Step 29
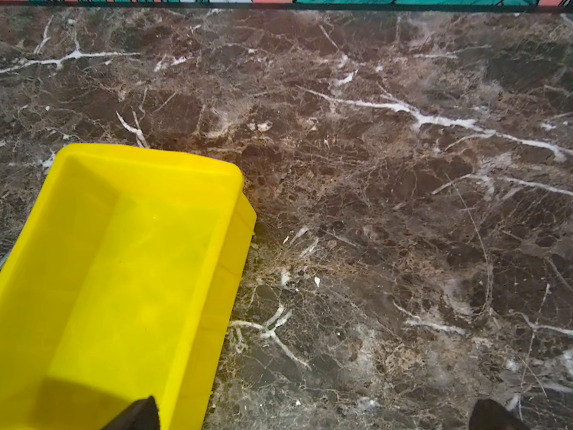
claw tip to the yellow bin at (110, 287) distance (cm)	28.6
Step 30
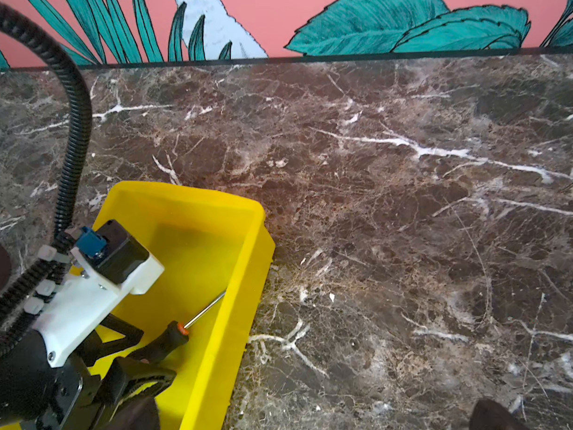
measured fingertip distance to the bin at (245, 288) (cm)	18.7
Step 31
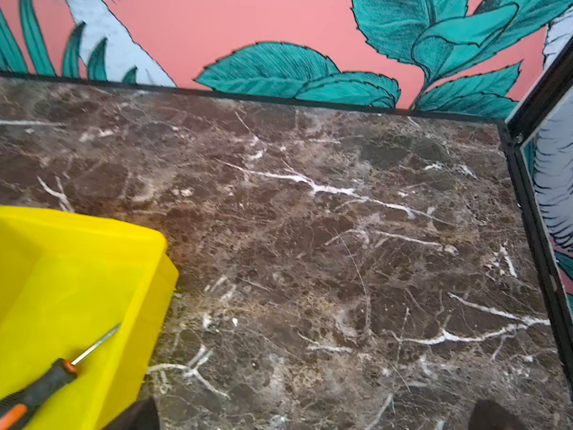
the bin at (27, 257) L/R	left
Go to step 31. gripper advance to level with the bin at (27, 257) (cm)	22.2
